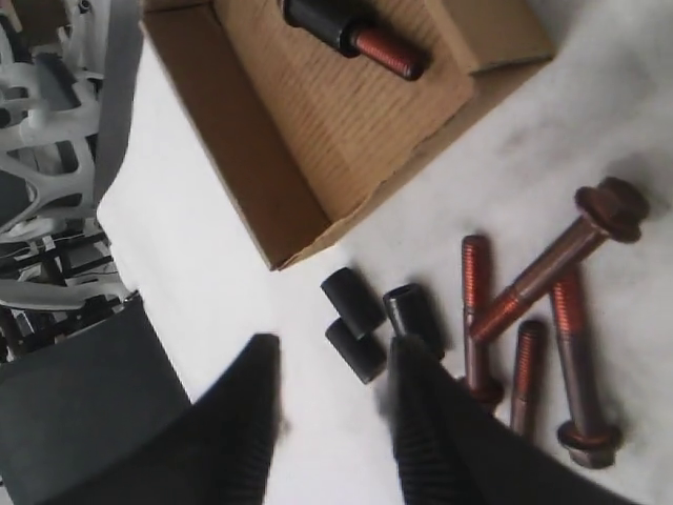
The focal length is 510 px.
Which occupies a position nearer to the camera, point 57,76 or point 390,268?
point 390,268

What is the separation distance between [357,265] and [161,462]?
19.4 cm

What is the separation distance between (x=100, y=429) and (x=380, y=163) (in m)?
1.318

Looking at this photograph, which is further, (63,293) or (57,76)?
(57,76)

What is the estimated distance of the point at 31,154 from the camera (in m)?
1.732

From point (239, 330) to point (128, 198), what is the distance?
0.202 meters

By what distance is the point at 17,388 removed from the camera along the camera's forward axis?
1.286 m

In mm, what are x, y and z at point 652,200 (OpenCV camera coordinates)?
(87, -8, 144)

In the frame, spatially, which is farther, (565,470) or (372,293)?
(372,293)

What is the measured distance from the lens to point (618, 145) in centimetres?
14.6

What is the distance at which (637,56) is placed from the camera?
13.6 cm

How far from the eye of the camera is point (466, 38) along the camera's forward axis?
12.8 centimetres

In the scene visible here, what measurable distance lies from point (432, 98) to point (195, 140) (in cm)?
21.8

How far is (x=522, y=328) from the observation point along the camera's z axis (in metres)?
0.186

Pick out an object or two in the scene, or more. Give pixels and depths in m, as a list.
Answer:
- bolts (547, 269): 0.160 m

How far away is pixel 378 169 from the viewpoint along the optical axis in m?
0.223

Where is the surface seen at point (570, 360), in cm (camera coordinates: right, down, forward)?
(7.7, 4.3, 17.1)

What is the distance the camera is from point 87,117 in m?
1.770
